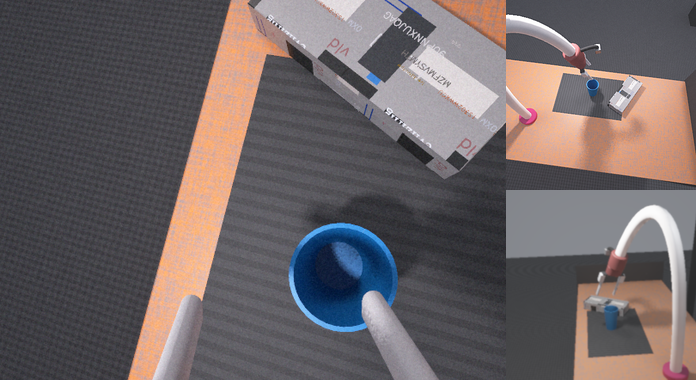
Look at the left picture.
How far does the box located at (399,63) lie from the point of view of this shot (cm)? 30.4
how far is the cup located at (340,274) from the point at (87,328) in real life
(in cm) 122.0
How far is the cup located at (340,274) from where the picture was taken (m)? 0.331
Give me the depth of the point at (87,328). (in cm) 129.3
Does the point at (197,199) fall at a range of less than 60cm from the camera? Yes.
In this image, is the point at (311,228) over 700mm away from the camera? No.
